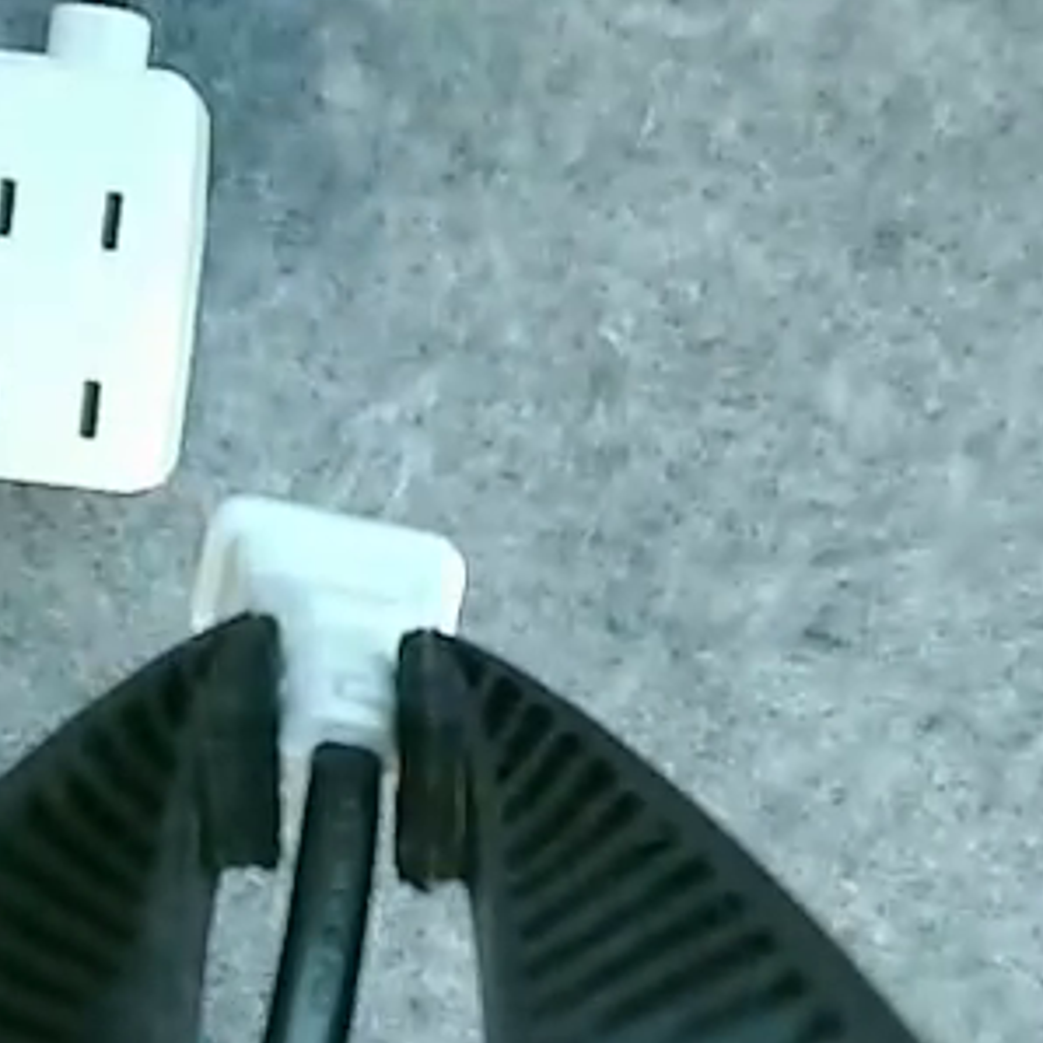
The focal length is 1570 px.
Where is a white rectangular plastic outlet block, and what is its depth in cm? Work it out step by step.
Location: (57, 271)
Endpoints: (38, 480), (93, 4)
Size in pixels = √((93 − 38)² + (480 − 4)²) = 479 px
True size ≈ 5.7 cm
Distance from the camera = focal length × true size / size in pixels = 1570 × 5.7 / 479 = 18.7 cm
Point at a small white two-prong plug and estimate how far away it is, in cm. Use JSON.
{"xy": [334, 607], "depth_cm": 14.0}
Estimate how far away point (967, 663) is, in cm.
21.2
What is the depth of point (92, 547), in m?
0.205
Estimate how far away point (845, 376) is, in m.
0.210
